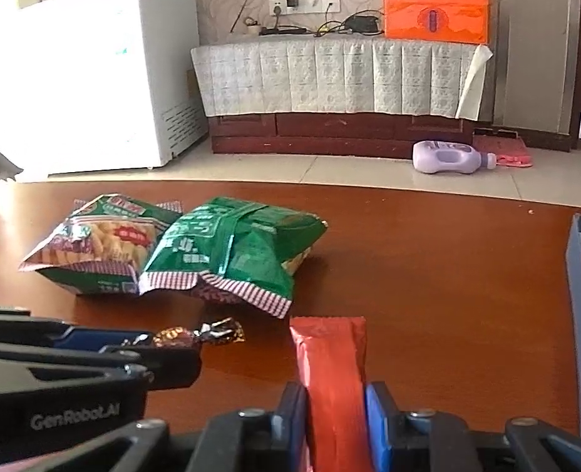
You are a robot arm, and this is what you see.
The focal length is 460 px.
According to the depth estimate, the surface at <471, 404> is 0.23 m from the camera.
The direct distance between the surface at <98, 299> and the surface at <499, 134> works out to 2.08 m.
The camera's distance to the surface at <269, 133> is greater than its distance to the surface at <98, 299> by 1.68 m.
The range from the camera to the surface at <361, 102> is 1.83 m.
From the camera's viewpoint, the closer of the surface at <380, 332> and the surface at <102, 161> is the surface at <380, 332>.
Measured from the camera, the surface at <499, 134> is 2.01 m away.
